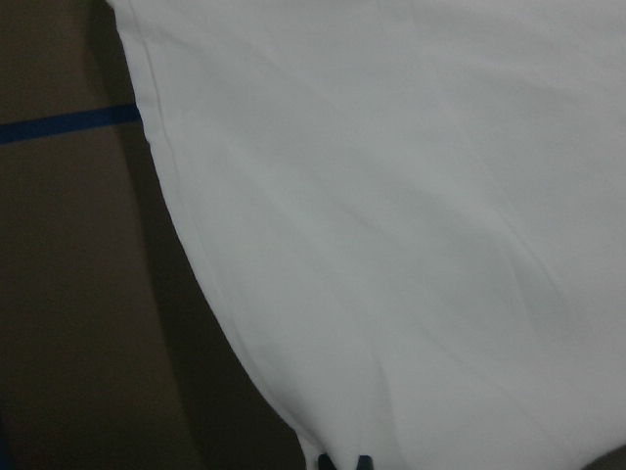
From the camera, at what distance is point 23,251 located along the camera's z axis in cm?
22.7

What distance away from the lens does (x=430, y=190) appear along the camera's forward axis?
238 mm

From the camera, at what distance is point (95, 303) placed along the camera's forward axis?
22.1 cm

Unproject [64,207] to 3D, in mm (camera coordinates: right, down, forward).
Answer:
(-129, -16, 235)

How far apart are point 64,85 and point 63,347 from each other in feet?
0.471

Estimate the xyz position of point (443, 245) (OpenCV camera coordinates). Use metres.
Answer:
(0.067, 0.004, 0.233)

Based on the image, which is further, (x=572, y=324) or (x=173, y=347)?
(x=572, y=324)

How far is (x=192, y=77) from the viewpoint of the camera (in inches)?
9.60

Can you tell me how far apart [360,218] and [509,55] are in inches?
5.94

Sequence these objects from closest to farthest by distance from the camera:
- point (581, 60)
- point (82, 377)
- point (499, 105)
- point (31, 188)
point (82, 377) → point (31, 188) → point (499, 105) → point (581, 60)

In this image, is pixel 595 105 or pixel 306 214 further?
pixel 595 105

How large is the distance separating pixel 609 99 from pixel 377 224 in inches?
7.31

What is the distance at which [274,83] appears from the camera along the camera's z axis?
251 mm

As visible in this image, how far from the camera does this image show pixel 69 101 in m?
0.251

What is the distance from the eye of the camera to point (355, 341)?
20.3 cm

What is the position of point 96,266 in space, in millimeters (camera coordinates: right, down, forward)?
(-108, 15, 227)

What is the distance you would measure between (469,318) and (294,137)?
130 mm

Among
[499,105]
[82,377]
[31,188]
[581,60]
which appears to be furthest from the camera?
[581,60]

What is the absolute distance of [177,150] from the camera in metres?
0.229

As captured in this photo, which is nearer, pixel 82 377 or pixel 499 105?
pixel 82 377

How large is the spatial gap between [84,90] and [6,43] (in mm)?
56

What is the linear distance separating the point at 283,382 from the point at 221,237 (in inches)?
2.89

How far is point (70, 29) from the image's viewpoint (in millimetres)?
264
